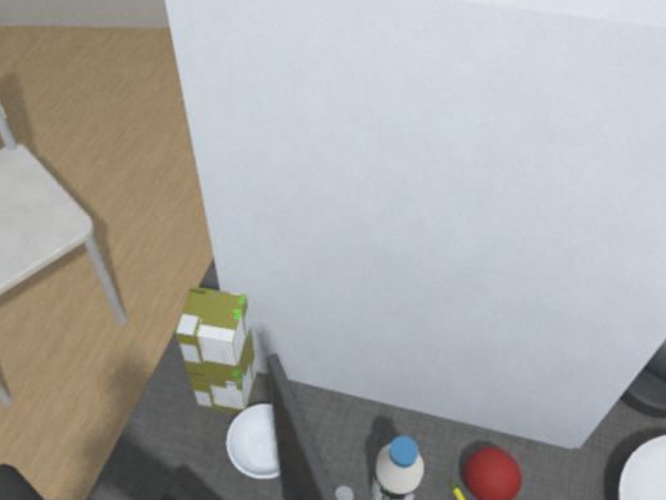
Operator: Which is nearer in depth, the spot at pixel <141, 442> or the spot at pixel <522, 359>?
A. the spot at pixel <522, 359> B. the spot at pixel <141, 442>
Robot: A.
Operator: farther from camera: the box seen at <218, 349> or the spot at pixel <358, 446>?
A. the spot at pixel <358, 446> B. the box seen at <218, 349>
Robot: A.
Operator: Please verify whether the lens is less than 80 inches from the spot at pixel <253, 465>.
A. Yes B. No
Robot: A.
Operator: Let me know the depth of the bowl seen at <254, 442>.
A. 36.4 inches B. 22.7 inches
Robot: A.
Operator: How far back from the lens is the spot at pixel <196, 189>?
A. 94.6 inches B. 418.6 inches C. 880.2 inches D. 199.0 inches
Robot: A.
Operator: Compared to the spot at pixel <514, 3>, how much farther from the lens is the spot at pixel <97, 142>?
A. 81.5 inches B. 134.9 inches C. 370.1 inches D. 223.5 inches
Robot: A.
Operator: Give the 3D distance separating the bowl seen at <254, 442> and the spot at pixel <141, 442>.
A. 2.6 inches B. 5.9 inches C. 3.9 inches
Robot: B.
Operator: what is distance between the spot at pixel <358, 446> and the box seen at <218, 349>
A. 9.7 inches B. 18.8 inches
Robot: A.
